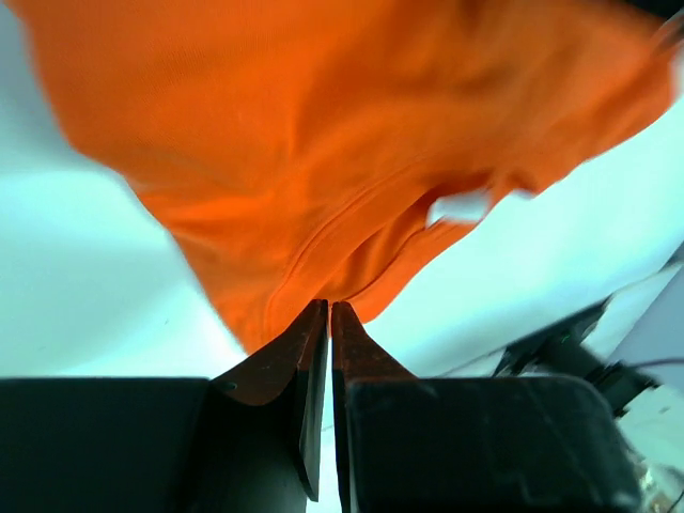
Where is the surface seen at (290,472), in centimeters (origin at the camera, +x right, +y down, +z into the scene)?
(-0.9, 3.6, 7.1)

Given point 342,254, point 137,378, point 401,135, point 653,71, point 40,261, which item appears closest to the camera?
point 137,378

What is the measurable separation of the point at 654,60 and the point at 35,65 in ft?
1.124

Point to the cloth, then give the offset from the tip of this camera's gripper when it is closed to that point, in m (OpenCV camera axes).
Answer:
[342,140], offset (0.005, -0.072, 0.043)

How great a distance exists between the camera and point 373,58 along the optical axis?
0.582 feet

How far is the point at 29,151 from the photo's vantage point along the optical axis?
13.3cm

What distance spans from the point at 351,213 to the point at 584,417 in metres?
0.200

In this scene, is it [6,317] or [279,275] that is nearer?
[6,317]

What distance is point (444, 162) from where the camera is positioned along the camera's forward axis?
9.59 inches

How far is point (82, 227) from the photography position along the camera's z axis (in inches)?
6.13

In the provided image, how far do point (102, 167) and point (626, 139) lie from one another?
1.177ft

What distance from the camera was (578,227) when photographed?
1.249ft

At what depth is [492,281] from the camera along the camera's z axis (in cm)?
35.7

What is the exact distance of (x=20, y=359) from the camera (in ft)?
0.573

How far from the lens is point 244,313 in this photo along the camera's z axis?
22.9 cm

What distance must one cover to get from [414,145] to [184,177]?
0.121 metres

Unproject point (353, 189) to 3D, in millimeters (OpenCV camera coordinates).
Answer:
(4, -38, 219)

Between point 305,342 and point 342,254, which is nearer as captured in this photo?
point 305,342
